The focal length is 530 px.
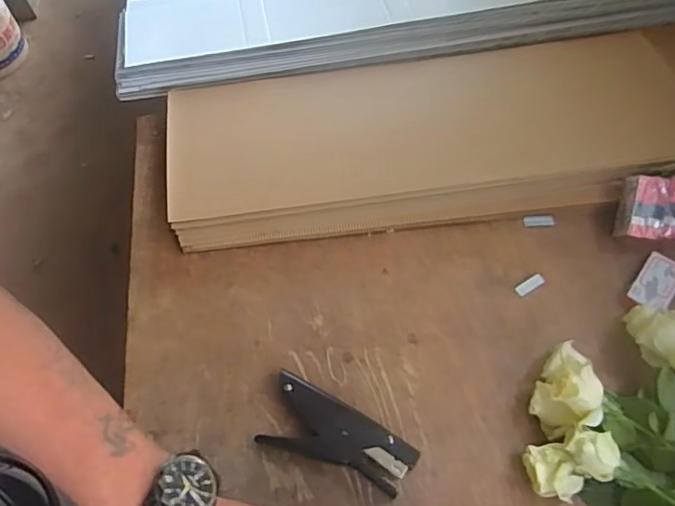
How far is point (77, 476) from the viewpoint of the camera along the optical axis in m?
0.31

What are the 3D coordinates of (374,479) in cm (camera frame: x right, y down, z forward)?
(3.2, 21.2, 52.5)

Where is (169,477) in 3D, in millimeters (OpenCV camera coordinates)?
(-104, 137, 327)

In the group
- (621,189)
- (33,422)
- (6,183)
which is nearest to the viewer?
(33,422)

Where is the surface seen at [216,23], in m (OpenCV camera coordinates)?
(-0.168, -0.316, 0.701)

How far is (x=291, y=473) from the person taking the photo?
0.53 metres

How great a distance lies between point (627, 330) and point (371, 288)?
26.4 cm

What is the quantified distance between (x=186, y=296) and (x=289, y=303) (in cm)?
12.1

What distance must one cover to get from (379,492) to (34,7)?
2.00 meters

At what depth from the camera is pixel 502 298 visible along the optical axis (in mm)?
623

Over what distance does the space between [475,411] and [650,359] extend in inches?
6.78

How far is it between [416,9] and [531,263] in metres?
0.37

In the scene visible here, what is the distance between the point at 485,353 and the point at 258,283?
0.852 ft

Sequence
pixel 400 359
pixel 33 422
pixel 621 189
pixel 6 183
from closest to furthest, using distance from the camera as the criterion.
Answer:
pixel 33 422 < pixel 400 359 < pixel 621 189 < pixel 6 183

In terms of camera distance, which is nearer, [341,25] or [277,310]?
[277,310]

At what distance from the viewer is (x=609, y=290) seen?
0.63 metres

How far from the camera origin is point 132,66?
677mm

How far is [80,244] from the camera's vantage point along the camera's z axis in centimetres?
149.2

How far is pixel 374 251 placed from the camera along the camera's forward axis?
0.64m

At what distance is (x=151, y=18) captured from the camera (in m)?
0.71

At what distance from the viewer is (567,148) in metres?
0.65

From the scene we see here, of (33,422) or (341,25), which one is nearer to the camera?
(33,422)

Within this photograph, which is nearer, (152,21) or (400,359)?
(400,359)
